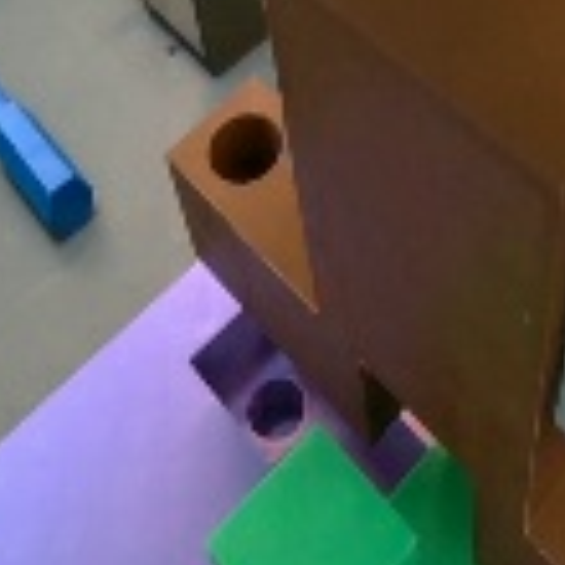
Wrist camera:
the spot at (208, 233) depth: 235 millimetres
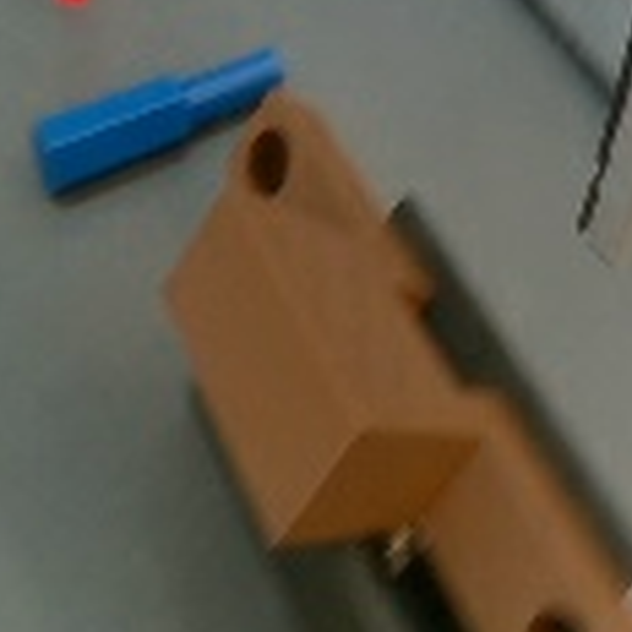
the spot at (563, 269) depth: 346 millimetres
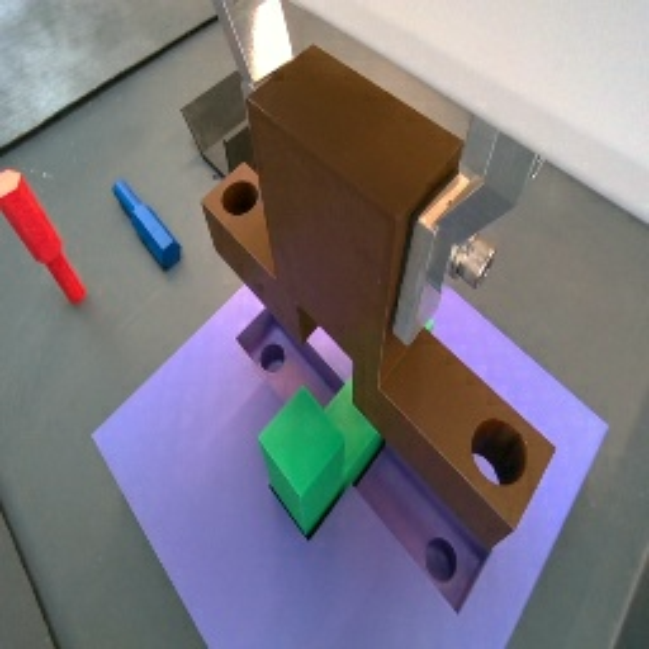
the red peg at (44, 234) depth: 310 millimetres
